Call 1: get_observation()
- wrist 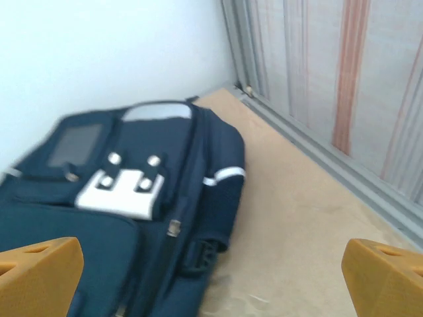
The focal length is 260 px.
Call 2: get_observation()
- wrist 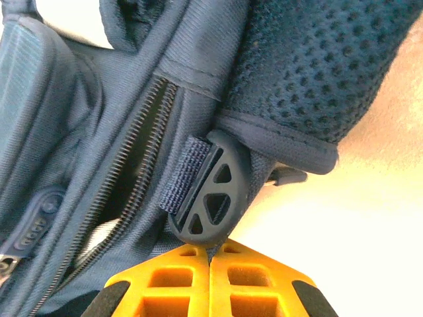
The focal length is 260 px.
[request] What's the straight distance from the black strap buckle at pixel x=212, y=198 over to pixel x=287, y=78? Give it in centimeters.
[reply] 4 centimetres
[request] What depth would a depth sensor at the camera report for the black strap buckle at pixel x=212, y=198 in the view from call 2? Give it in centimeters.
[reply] 8 centimetres
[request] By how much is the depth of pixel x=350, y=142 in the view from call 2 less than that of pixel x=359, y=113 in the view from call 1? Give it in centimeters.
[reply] 20 centimetres
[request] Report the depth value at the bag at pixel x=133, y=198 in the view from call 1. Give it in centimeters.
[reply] 30 centimetres
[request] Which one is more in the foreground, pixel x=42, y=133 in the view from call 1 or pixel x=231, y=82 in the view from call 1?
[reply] pixel x=42, y=133 in the view from call 1
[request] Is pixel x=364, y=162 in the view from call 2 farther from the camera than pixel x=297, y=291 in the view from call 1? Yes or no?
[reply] no
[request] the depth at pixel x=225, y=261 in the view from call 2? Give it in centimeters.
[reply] 7 centimetres
